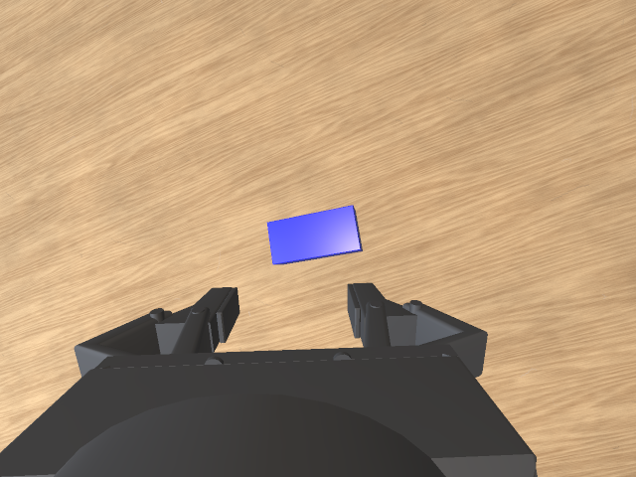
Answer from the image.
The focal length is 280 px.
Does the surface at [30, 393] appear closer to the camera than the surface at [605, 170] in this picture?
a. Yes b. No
b. No
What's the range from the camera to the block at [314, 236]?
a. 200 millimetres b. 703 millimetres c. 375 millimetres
a. 200 millimetres
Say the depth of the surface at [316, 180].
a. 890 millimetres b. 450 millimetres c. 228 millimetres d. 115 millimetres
c. 228 millimetres
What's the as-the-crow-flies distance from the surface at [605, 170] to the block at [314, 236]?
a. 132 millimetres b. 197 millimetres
b. 197 millimetres
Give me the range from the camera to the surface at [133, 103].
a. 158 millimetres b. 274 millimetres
b. 274 millimetres
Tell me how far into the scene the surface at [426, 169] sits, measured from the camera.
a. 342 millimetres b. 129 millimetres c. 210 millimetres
c. 210 millimetres
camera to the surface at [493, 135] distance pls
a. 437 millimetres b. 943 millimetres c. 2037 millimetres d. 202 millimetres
d. 202 millimetres
